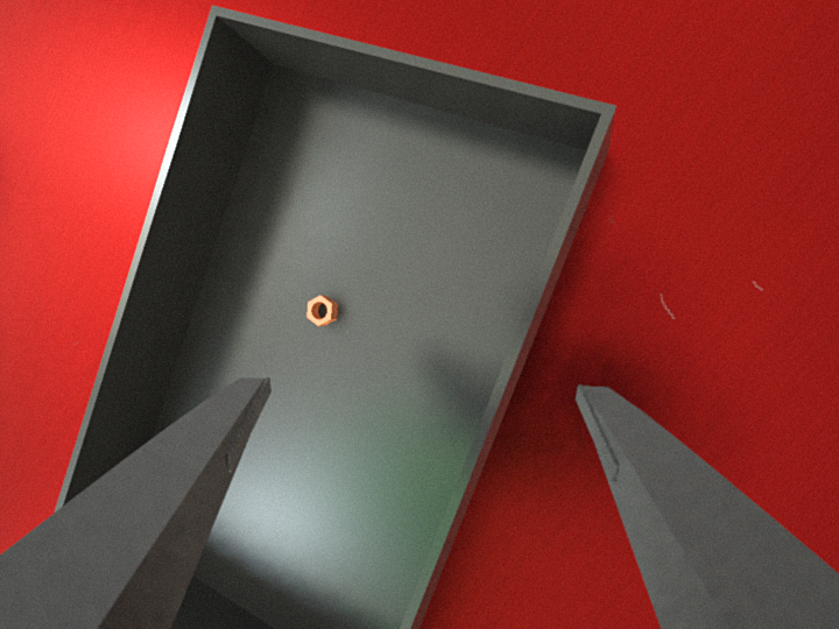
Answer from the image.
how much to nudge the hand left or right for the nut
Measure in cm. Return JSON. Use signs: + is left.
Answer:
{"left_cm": 4.1}
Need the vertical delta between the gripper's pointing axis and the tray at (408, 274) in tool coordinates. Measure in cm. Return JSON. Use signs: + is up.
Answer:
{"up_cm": 0.1}
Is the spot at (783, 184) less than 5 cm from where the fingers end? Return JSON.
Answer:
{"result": false}
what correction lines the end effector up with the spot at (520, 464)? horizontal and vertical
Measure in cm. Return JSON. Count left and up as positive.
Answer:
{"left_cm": -3.2, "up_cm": -5.3}
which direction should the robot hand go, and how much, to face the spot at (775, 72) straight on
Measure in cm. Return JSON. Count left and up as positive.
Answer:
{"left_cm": -10.3, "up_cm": 6.6}
